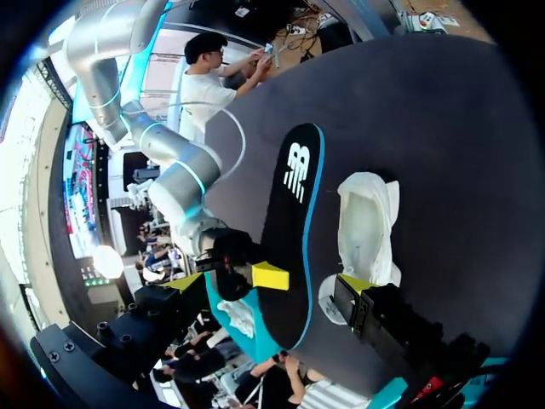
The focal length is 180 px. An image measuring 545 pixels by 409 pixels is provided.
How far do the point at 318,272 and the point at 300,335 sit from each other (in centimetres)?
27.4

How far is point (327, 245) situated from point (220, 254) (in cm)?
25.6

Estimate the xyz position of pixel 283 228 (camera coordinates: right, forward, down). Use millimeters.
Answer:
(13, 180, 20)

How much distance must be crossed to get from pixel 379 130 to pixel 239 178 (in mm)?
495

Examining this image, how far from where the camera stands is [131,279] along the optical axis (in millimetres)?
4735

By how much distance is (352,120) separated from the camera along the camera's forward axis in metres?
0.30

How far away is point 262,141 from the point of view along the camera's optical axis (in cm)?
52.5

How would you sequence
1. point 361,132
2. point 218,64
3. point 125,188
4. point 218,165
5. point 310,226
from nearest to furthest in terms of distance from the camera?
point 361,132, point 218,165, point 310,226, point 218,64, point 125,188

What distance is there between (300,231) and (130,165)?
21.673ft

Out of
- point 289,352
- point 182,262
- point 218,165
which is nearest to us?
point 218,165

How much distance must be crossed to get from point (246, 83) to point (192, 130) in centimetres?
65.9

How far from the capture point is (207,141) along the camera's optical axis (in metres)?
0.87

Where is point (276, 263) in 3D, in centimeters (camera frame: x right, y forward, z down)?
(0.6, 19.0, 6.0)

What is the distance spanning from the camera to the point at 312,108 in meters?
0.37

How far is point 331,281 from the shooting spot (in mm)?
228

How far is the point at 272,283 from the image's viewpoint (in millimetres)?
181

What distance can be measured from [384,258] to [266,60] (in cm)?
120.9

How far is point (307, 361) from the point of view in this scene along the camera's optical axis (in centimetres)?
46.6

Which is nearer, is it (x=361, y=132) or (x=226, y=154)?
(x=361, y=132)

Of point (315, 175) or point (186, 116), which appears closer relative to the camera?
point (315, 175)

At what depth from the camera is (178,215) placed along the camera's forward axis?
1.098 ft

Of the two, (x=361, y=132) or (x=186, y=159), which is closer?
(x=361, y=132)

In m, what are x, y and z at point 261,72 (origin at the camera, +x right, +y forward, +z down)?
(-0.059, 0.908, -0.860)
